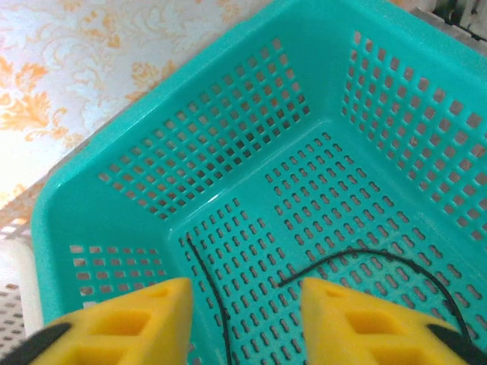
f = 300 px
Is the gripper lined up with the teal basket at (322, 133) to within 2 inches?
No

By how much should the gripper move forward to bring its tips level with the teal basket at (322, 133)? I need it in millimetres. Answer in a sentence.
The approach-axis offset between the TCP and the teal basket at (322, 133) is 185 millimetres.

